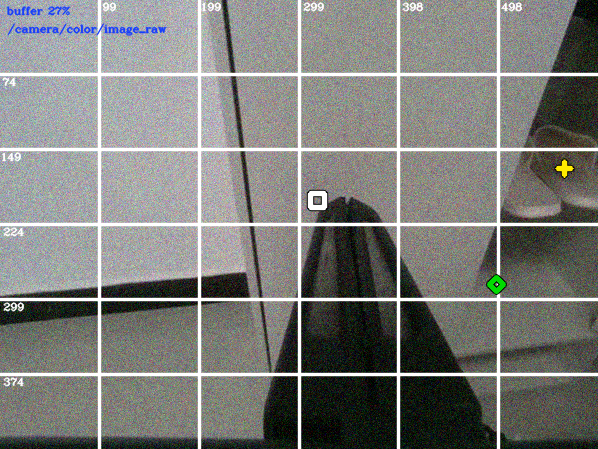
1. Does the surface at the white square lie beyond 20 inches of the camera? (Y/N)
N
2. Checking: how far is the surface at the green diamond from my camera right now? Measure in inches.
22.6
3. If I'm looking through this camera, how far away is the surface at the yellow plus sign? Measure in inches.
17.4
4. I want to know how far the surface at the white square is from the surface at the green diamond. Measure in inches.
15.7
